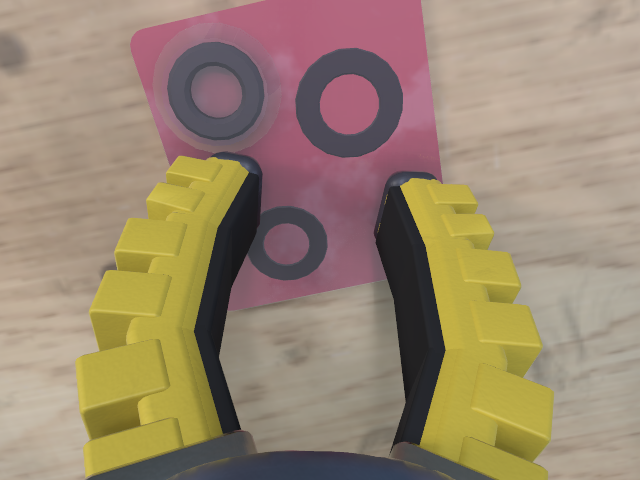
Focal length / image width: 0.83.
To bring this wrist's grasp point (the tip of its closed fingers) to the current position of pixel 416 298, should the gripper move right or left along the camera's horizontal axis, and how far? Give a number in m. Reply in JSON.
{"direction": "right", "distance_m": 0.019}

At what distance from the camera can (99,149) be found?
0.132 metres

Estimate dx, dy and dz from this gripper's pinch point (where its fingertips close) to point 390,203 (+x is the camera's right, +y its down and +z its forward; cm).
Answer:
(1.6, -0.8, 0.1)

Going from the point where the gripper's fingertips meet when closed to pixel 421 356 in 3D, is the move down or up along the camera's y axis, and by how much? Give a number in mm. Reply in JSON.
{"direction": "down", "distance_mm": 21}

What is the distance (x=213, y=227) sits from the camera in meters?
0.106

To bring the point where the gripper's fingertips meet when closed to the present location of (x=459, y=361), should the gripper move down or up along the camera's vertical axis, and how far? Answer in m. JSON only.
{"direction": "down", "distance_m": 0.021}

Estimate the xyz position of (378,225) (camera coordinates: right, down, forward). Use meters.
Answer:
(0.015, -0.004, 0.135)

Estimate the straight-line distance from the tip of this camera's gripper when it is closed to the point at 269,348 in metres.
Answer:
0.051

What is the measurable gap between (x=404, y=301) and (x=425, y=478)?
0.176ft

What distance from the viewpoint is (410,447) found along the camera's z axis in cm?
7.3

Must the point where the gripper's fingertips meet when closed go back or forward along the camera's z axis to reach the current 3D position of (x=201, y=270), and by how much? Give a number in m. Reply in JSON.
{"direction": "back", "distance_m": 0.026}

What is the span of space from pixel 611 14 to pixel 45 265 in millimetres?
155

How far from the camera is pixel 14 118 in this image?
0.129m

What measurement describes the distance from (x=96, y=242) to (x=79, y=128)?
30 millimetres

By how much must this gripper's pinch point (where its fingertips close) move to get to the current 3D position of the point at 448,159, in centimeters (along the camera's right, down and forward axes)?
(3.3, -2.0, 1.4)

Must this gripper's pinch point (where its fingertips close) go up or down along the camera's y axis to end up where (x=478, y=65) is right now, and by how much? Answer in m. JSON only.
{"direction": "up", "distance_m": 0.041}

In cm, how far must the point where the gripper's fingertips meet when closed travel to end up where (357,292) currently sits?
3.5

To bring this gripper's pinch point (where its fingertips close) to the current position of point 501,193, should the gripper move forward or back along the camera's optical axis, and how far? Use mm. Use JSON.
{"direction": "forward", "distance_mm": 19}

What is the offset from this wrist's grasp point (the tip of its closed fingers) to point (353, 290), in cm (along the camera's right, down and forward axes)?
(1.0, 1.5, 2.9)

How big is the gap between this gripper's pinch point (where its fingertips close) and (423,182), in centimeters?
2.7
